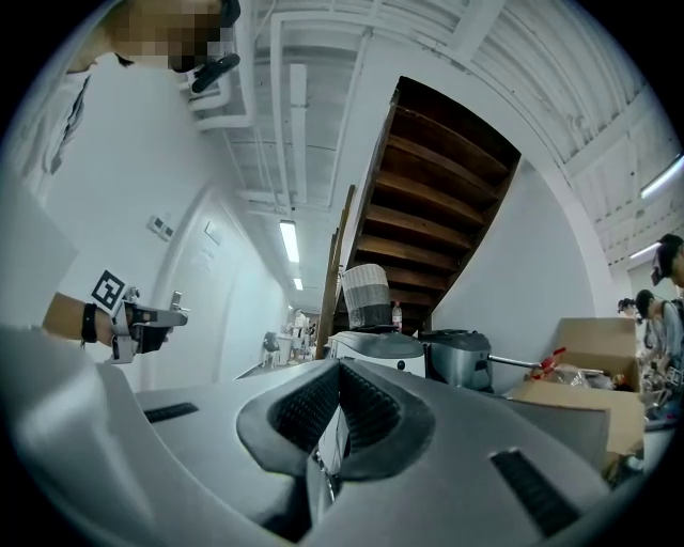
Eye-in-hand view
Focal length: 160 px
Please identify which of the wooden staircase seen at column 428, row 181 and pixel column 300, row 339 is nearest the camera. wooden staircase seen at column 428, row 181
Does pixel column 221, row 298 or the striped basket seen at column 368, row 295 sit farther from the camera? pixel column 221, row 298
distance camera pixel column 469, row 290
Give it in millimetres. 1428
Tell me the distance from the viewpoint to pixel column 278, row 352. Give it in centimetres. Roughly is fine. 359
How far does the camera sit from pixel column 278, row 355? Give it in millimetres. 3568
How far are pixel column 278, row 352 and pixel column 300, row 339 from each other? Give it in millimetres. 658
